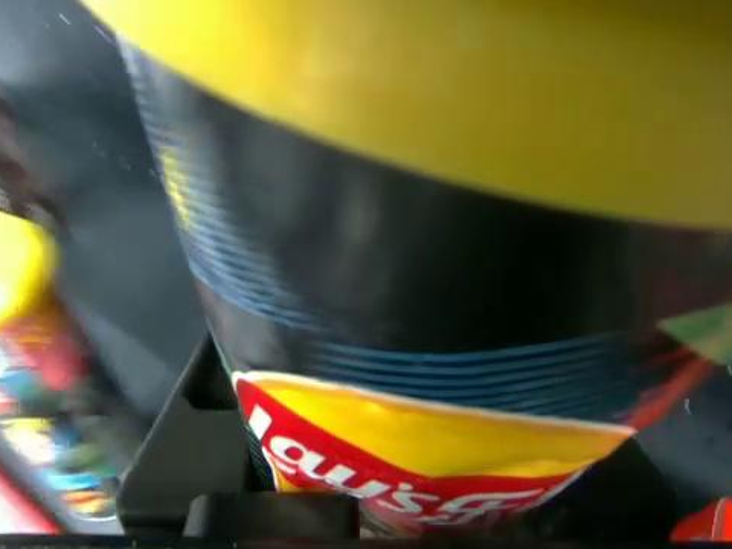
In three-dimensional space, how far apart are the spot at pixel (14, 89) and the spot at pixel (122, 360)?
48.0cm.
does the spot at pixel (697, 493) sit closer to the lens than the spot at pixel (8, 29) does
Yes.
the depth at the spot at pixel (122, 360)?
41.8cm.
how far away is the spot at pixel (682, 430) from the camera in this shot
39.1cm.
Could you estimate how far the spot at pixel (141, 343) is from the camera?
43.1cm.
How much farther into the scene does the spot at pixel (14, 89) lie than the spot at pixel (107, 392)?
39.3cm.
